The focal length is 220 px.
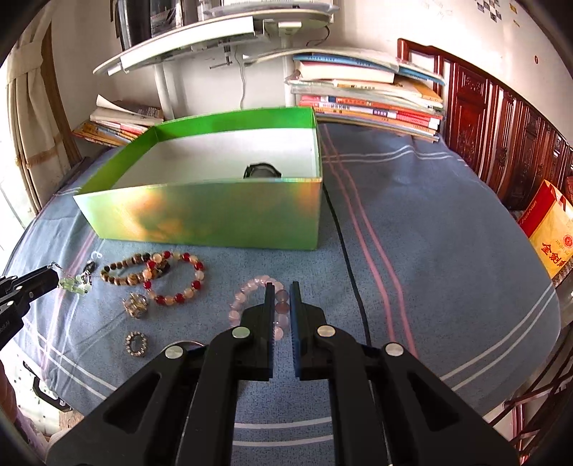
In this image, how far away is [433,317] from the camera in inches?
5.41

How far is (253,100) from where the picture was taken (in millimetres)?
553

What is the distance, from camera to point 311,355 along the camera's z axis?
0.070m

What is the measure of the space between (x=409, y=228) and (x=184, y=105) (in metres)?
0.675

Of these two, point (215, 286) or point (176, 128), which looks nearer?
point (215, 286)

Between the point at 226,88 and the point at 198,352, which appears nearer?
the point at 198,352

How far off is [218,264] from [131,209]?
101 millimetres

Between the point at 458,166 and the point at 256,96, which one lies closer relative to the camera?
the point at 458,166

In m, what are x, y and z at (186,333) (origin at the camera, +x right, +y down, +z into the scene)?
(-0.074, 0.076, 0.144)

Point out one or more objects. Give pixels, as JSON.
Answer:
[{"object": "dark wooden screen", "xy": [501, 143]}, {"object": "black cable", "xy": [346, 259]}, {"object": "pink bracelet", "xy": [247, 290]}]

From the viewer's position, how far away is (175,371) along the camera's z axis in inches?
2.13

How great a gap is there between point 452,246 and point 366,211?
106 mm

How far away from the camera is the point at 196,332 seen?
0.478 ft

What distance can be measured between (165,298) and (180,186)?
0.303 feet

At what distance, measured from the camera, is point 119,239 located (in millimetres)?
213

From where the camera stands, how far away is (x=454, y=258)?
0.173 metres

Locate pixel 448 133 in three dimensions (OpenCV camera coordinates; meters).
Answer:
(0.566, -0.339, 0.540)

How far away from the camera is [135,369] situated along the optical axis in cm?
11.8
